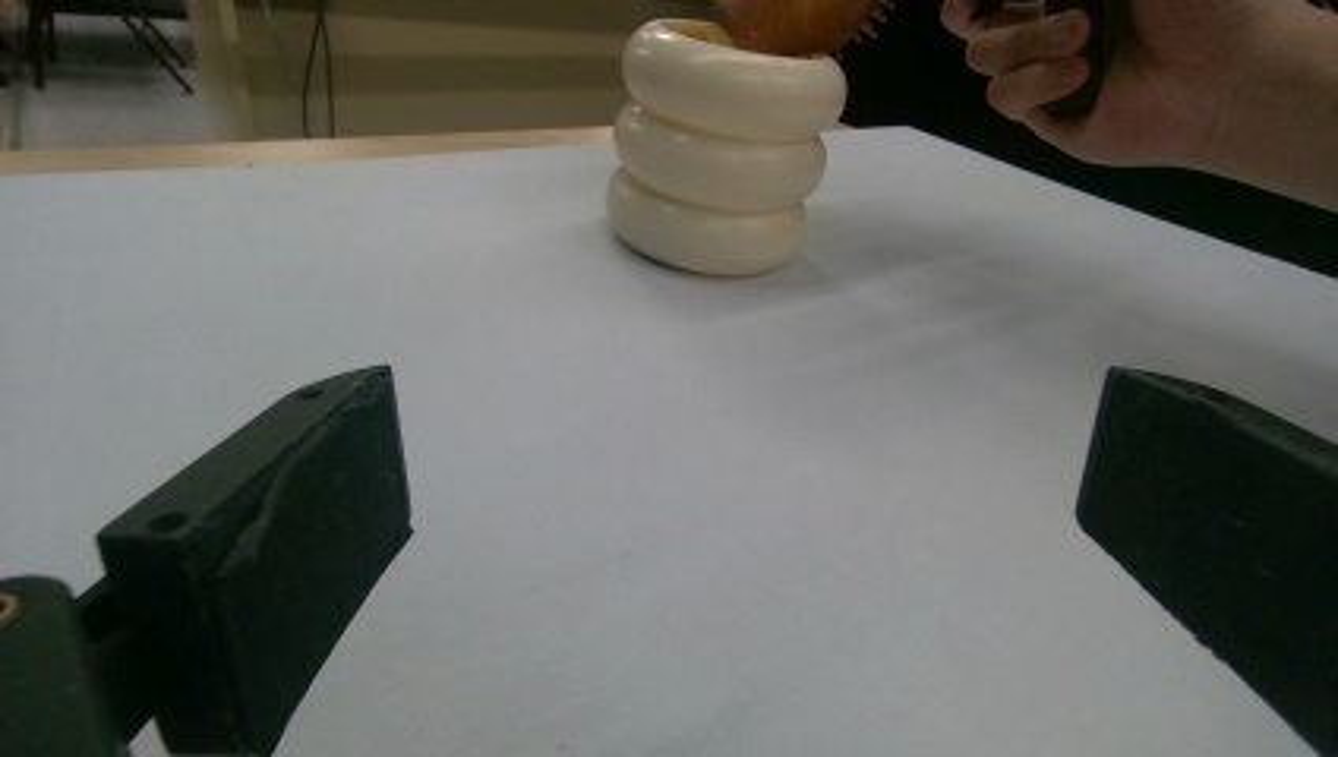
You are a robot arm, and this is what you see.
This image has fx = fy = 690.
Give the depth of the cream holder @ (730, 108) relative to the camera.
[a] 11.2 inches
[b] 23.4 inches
a
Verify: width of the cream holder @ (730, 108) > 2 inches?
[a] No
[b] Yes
b
